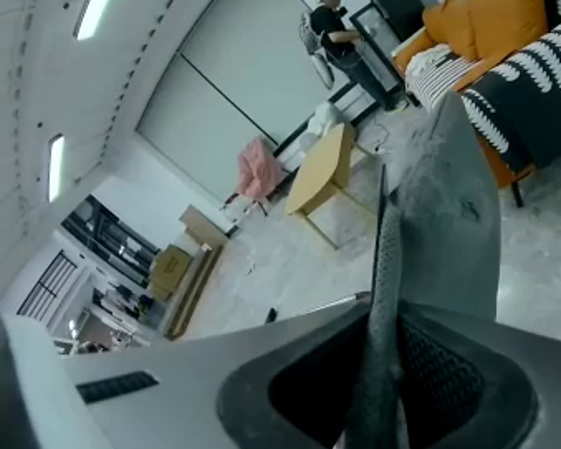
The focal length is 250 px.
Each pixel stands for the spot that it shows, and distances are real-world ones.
Work out how far the spot at pixel (x=293, y=2) is from the spot at pixel (x=393, y=9). Roughly is fine.

143cm

How far is the spot at pixel (x=293, y=2) from me, looking through this camera? Roughly is fine.

242cm

Not the pixel distance, the real one: how far is the spot at pixel (x=214, y=72) from the spot at pixel (x=268, y=93)? Roughly is fine.

86cm

I need the actual distance from the spot at pixel (x=288, y=25) to the spot at pixel (x=384, y=95), not the on-screen one. Roughly is fine.

156cm

Along the viewing direction, how far away is the spot at pixel (x=384, y=95)? Roughly is fine.

227cm

